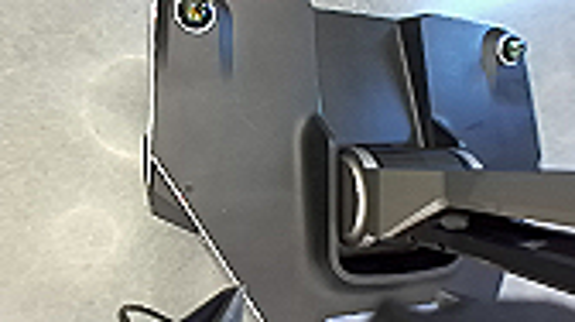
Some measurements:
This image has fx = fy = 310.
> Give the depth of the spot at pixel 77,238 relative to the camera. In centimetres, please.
64.7cm
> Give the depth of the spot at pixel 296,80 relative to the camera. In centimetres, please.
43.7cm
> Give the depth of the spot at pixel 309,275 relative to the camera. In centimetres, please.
39.6cm
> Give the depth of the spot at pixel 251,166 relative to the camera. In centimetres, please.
40.4cm
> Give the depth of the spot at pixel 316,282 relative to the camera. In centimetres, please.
39.7cm
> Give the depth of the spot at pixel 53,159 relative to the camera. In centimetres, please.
63.7cm
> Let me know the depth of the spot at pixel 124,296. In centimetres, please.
66.7cm
